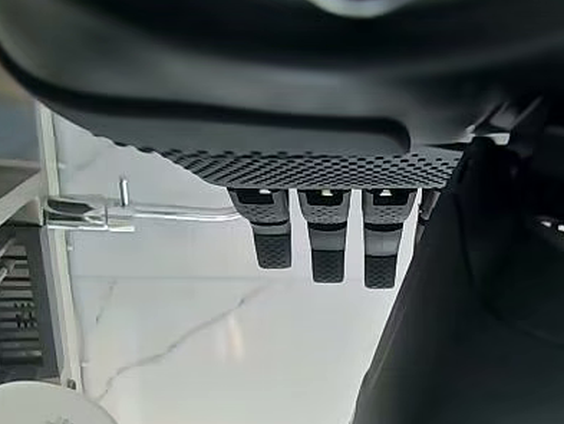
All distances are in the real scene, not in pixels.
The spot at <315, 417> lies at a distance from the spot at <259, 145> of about 928 millimetres.
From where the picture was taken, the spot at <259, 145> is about 70 millimetres away.
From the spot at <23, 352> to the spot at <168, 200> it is 261 millimetres.
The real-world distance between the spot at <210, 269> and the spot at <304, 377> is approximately 305 millimetres.
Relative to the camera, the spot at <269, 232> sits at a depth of 171 millimetres.
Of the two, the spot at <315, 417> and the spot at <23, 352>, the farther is the spot at <315, 417>.
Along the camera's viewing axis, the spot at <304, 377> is 846 millimetres out.
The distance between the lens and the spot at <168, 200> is 683 millimetres.
